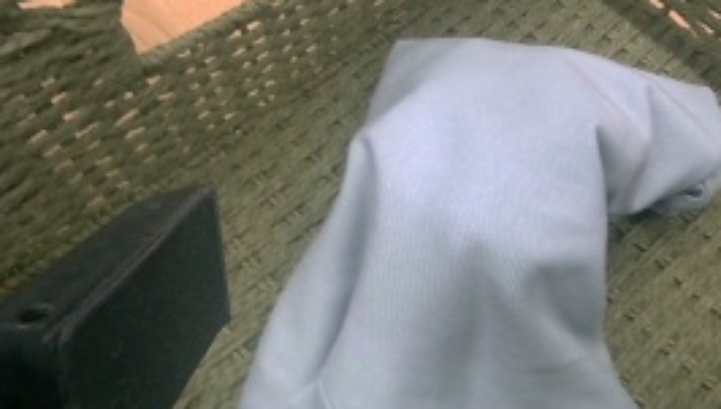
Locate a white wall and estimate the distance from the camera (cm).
no white wall visible
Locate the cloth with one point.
(x=481, y=247)
